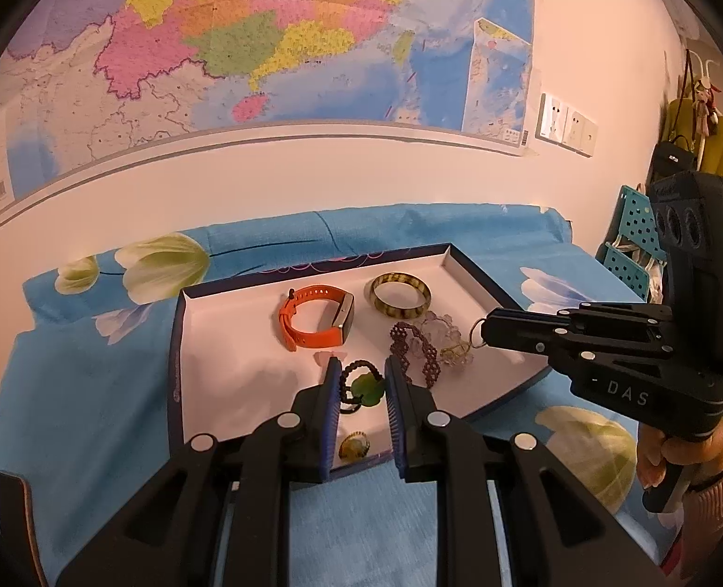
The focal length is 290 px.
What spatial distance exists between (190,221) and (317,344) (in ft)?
0.71

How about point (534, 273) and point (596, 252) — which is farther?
point (596, 252)

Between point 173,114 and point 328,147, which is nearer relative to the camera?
point 173,114

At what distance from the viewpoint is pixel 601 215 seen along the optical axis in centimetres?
62.7

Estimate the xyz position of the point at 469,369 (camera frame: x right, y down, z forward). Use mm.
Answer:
(91, 63, 223)

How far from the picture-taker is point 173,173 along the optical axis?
0.24 metres

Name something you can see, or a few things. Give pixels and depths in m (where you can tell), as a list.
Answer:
- dark red lace bracelet (418, 350)
- clear crystal bracelet (446, 339)
- tray (177, 364): 0.177 m
- green pendant (365, 389): 0.119 m
- small yellow-green ring (353, 446)

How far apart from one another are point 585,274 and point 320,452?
0.49 metres

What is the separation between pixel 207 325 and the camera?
23.2 cm

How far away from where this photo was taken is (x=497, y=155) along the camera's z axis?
1.262 feet

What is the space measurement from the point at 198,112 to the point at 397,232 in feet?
0.94

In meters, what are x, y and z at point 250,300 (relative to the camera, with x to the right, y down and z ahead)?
(-0.105, 0.007, 0.258)

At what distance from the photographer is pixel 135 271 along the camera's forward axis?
0.26 m

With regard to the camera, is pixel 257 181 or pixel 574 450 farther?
pixel 257 181

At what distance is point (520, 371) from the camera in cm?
22.2

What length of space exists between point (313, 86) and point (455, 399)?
1.082 ft

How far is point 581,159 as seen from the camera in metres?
0.46

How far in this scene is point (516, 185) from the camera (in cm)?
43.7
